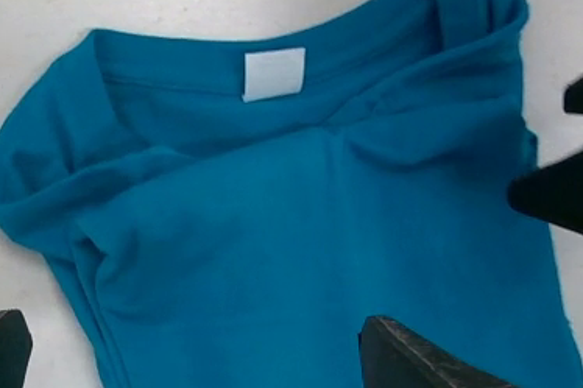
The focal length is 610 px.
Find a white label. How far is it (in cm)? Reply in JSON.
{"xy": [275, 74], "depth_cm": 26.0}
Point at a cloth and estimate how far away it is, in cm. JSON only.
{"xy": [222, 237], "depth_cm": 24.4}
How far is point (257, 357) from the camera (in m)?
0.259
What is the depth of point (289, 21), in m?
0.270
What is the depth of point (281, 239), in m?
0.251
